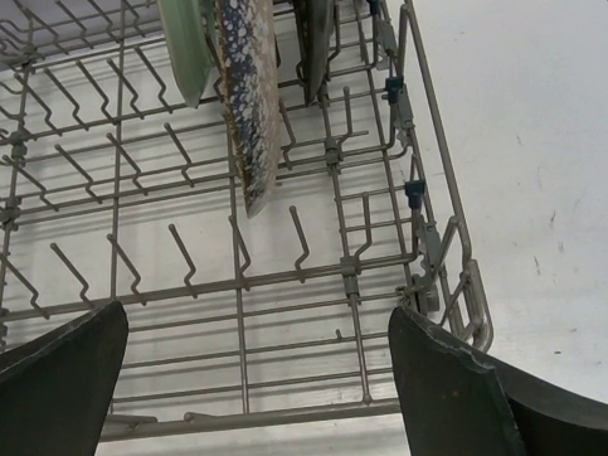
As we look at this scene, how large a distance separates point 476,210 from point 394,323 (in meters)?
0.306

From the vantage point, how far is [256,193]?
278 millimetres

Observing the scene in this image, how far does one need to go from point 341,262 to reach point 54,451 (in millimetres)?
305

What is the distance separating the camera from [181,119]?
49.5 cm

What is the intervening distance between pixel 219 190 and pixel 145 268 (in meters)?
0.099

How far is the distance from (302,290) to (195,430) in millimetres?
182

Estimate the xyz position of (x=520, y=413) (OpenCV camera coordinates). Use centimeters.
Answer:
(3.4, 2.9, 7.7)

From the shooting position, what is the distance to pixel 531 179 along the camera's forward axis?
433mm

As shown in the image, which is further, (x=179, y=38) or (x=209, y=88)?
(x=209, y=88)

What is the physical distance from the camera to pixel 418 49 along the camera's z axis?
305 millimetres

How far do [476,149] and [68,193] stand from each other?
39.0 centimetres

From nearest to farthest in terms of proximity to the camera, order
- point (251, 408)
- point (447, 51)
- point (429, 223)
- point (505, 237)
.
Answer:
1. point (429, 223)
2. point (251, 408)
3. point (505, 237)
4. point (447, 51)

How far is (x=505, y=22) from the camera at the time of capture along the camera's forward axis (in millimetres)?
505

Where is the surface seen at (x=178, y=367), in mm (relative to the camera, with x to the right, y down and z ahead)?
(-105, 116, 401)

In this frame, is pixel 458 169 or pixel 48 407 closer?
pixel 48 407

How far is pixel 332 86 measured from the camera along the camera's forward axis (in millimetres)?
469

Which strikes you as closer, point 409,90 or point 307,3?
point 307,3

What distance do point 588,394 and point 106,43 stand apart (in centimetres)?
56.6

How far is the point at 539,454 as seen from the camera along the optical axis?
71 mm

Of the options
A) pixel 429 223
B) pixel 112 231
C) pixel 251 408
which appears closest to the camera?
pixel 429 223

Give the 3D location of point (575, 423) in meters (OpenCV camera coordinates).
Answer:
(0.037, 0.026, 0.066)

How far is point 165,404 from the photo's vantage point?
39.2 cm

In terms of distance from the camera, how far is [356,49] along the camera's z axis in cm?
48.2
